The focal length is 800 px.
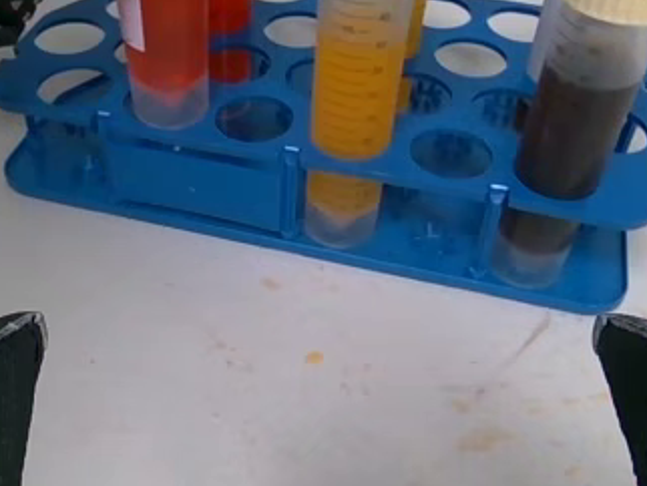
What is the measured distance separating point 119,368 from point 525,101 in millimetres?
179

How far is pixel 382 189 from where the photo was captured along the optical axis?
1.045ft

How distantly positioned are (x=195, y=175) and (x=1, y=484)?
0.694ft

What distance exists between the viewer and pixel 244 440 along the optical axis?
0.795 feet

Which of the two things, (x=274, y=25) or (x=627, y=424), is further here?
(x=274, y=25)

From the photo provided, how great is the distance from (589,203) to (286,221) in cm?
10.3

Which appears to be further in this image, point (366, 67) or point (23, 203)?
point (23, 203)

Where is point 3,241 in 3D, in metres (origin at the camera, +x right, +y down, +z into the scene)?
(-0.123, -0.001, 0.295)

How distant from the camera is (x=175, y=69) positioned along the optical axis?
0.867 ft

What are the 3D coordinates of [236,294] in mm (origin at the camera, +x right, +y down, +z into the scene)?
(-32, 18, 286)

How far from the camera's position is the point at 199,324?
27.4cm

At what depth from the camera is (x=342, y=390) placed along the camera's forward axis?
0.259 meters

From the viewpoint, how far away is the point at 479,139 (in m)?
0.283

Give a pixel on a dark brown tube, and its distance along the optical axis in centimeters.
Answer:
[561, 81], 24.1 centimeters

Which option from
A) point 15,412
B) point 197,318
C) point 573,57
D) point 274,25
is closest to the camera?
point 15,412

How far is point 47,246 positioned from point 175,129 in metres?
0.069

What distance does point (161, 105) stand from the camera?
0.272 meters

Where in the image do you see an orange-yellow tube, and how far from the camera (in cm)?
(364, 61), 24.6 cm

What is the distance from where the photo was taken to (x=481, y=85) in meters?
0.308
